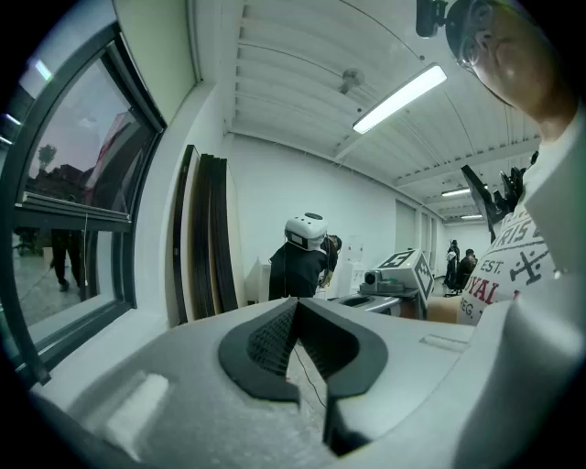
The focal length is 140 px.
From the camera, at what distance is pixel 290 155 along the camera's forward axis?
2295mm

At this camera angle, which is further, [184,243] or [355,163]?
[355,163]

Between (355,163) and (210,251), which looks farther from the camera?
(355,163)

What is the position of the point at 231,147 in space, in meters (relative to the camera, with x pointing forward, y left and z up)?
(1.921, 1.018, 1.403)

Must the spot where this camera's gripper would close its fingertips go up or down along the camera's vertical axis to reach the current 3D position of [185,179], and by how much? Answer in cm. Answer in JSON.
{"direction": "up", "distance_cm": 48.0}

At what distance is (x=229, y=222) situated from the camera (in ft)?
4.272

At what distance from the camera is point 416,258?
156 mm

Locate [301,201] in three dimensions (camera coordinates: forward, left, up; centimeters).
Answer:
(233.8, -13.2, 54.0)

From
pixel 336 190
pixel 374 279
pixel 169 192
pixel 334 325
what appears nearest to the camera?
pixel 334 325

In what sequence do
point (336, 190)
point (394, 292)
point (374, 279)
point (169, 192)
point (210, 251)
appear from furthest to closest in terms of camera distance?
point (336, 190), point (210, 251), point (169, 192), point (374, 279), point (394, 292)

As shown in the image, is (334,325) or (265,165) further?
(265,165)

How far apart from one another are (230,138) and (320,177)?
5.599 feet

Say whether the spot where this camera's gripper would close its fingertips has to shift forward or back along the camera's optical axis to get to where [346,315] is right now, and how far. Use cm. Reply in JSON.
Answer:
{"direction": "back", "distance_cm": 3.3}

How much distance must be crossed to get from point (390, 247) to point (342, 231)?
1620mm

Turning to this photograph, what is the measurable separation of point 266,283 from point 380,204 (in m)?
3.080

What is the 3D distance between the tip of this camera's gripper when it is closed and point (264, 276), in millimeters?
1452

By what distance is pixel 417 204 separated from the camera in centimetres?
366.5

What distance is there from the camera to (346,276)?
7.190 ft

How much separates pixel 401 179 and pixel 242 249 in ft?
12.982

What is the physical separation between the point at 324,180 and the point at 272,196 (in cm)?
105.8

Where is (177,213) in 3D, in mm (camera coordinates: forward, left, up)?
(865, 888, 148)

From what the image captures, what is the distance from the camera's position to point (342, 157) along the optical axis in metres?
2.408

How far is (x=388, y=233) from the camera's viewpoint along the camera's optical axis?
10.026 feet

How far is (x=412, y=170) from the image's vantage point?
242.9cm

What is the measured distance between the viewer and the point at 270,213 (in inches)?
85.19

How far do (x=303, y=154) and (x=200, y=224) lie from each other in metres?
2.175

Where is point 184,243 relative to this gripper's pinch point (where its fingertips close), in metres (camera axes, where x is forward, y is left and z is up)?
(0.815, 0.871, -0.025)
